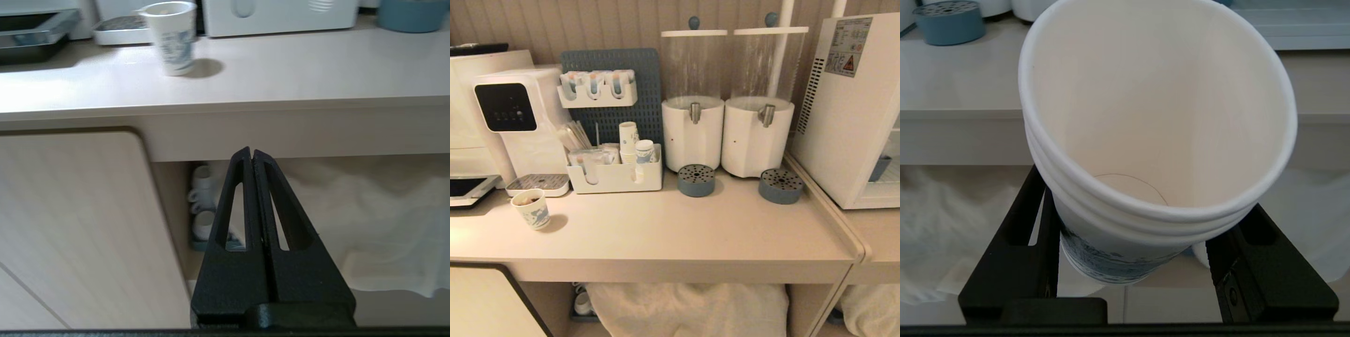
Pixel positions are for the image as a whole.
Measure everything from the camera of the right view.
Which is farther away in this picture, the spot at pixel (904, 234) or the cup at (1158, 122)?
1) the spot at pixel (904, 234)
2) the cup at (1158, 122)
=> 1
If I'm looking through this camera, how far away is the spot at pixel (949, 260)?
1) 6.8 inches
2) 14.0 inches
3) 59.2 inches
4) 28.7 inches
=> 4
Does the spot at pixel (1346, 304) lie beyond 44 inches of the camera?
1) Yes
2) No
=> 2
Is the gap between the camera and the spot at pixel (940, 210) smaller than 10 inches?
1) Yes
2) No
=> 2
Find out if the spot at pixel (935, 249) is farther than 10 inches from the camera
1) No
2) Yes
=> 2
Checking: how far is the cup at (1158, 122) from the spot at pixel (904, 234)?
1) 31.5 inches
2) 50.7 inches
3) 81.6 inches
4) 131.2 inches
=> 1
How far from the camera would you say the spot at pixel (903, 311) is?
1) 32.1 inches
2) 63.7 inches
=> 1
